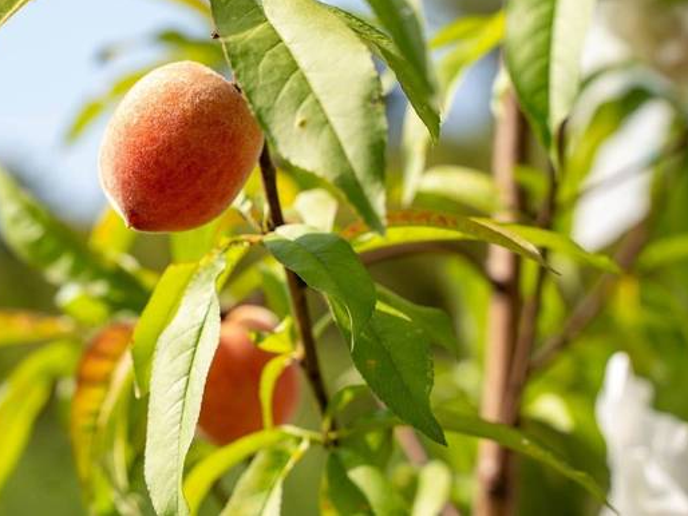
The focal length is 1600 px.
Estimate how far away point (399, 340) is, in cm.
54.0
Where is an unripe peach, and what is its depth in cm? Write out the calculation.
Position in the image: (178, 149)
Edges: (131, 227), (220, 75)
Apparent span = √((220 − 131)² + (227 − 75)²) = 176 px
Physical span ≈ 5.9 cm
Depth = focal length × physical span / apparent span = 1600 × 5.9 / 176 = 53.6 cm
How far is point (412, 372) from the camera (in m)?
0.531
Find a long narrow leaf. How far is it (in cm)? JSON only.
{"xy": [4, 2], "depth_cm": 50.4}
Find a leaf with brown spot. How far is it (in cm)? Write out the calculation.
Position in the image: (438, 233)
Edges: (347, 227), (537, 249)
Apparent span = √((537 − 347)² + (249 − 227)²) = 191 px
Physical span ≈ 7.0 cm
Depth = focal length × physical span / apparent span = 1600 × 7.0 / 191 = 58.6 cm
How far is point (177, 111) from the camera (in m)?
0.538
